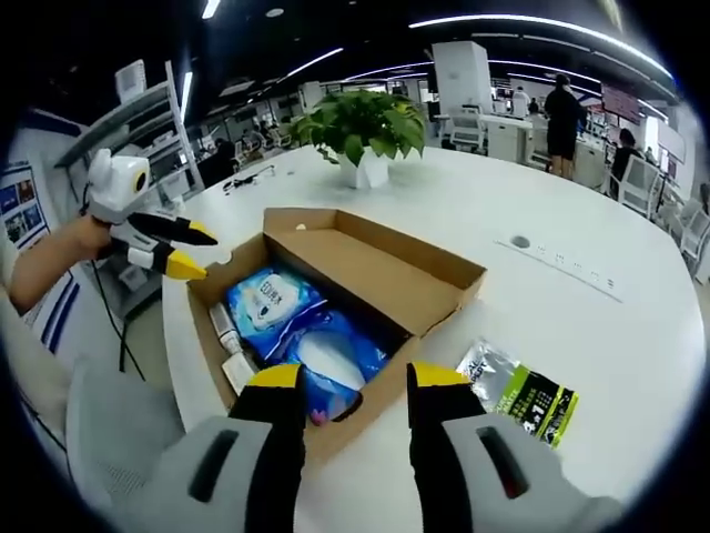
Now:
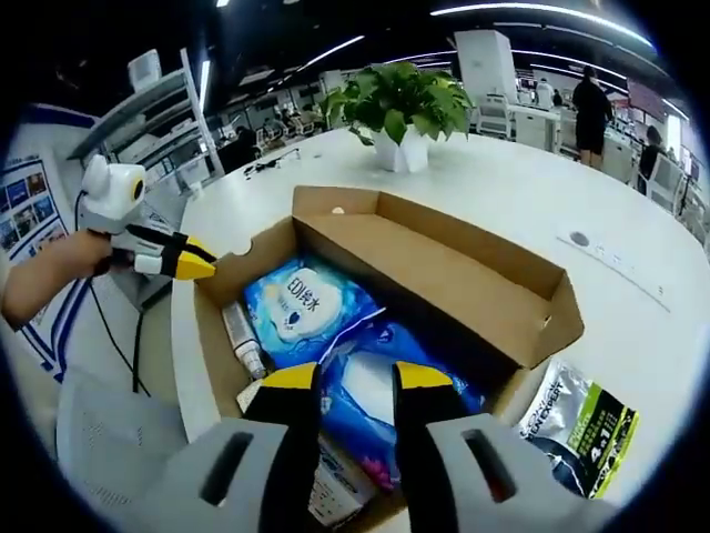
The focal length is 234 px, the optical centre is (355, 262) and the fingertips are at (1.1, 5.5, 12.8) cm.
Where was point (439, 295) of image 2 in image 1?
[369, 292]
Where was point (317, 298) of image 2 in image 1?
[281, 295]
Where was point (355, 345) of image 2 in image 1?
[307, 328]
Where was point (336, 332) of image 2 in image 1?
[292, 317]
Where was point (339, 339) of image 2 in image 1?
[294, 322]
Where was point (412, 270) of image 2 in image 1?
[352, 273]
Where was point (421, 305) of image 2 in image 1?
[352, 298]
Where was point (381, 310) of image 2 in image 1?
[324, 301]
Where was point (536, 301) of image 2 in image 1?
[456, 294]
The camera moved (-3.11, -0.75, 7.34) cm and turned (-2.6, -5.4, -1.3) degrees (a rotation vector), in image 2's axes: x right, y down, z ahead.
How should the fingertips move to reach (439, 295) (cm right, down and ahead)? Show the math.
Match in image 1: (369, 292)
Lens distortion: too large to triangulate
Depth by eye ~ 15.7 cm
Right of the camera ~ 6.0 cm
Down from the camera ~ 2.4 cm
From the fingertips = (right, down, depth) - fingertips = (6.0, 2.4, 15.7) - (1.1, 5.5, 12.8) = (4.9, -3.1, 2.9) cm
Would the fingertips close on that exact spot? no
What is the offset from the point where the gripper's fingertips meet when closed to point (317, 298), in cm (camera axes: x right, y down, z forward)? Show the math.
Match in image 1: (281, 295)
Lens distortion: too large to triangulate
Depth by eye ~ 22.2 cm
Right of the camera = (x - centre x) * depth / focal length = (317 - 355) * 22.2 / 234 = -3.6 cm
Down from the camera = (y - centre y) * depth / focal length = (298 - 262) * 22.2 / 234 = 3.4 cm
From the fingertips = (right, down, depth) - fingertips = (-3.6, 3.4, 22.2) - (1.1, 5.5, 12.8) = (-4.7, -2.1, 9.4) cm
Would the fingertips close on that exact spot? no
